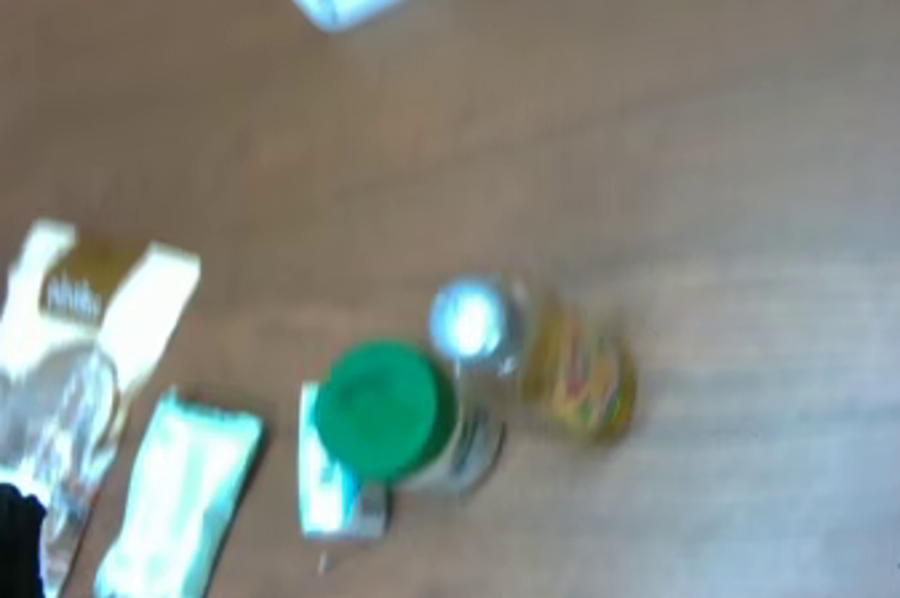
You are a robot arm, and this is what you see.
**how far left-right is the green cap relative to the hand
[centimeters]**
5.3 centimetres to the left

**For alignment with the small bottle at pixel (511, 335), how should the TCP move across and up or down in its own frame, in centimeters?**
0.5 centimetres to the right, 10.2 centimetres down

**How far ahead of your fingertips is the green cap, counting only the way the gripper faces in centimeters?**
25.9 centimetres

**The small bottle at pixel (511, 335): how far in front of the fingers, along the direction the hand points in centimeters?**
20.1 centimetres

